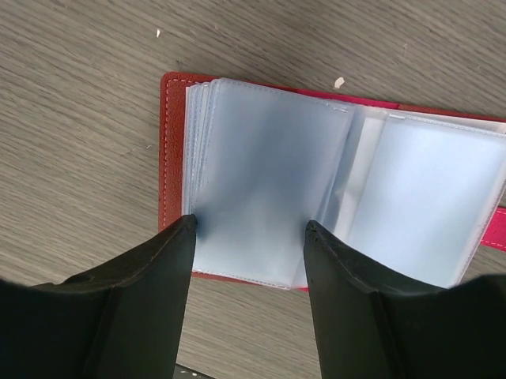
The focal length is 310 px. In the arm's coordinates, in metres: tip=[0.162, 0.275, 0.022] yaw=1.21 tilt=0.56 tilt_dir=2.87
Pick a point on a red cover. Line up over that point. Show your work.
Red cover: at (175, 82)
Spot straight below the gripper: (248, 224)
Offset right in the picture ≈ -0.033 m
Offset up in the picture ≈ 0.065 m
Picture right, in the arm's axes = (cos(yaw), sin(yaw)) = (cos(1.21), sin(1.21)) = (0.353, 0.936)
Picture up, in the arm's axes = (-sin(yaw), cos(yaw)) = (-0.936, 0.353)
Move = offset right × picture right + offset up × picture up = -0.033 × (0.353, 0.936) + 0.065 × (-0.936, 0.353) = (-0.072, -0.008) m
New position = tip + move = (0.162, 0.275) + (-0.072, -0.008) = (0.090, 0.267) m
Distance to move = √((-0.072)² + (-0.008)²) = 0.072 m
Already lined up (within 0.02 m)? 0.072 ≥ 0.02, so no
